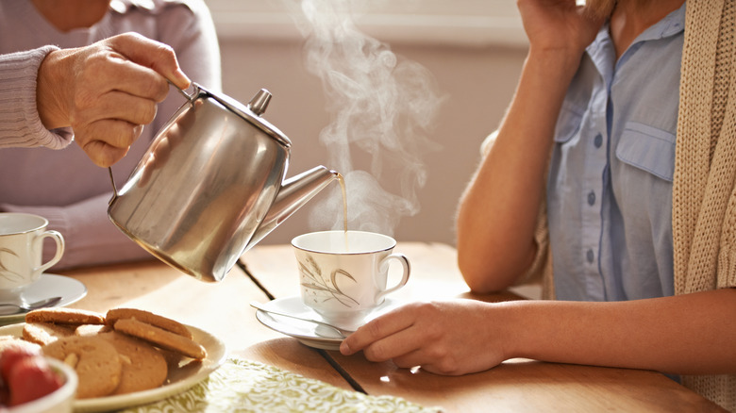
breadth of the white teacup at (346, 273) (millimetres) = 90
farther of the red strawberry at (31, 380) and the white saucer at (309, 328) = white saucer
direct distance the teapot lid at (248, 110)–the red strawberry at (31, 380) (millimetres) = 296
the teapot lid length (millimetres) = 94
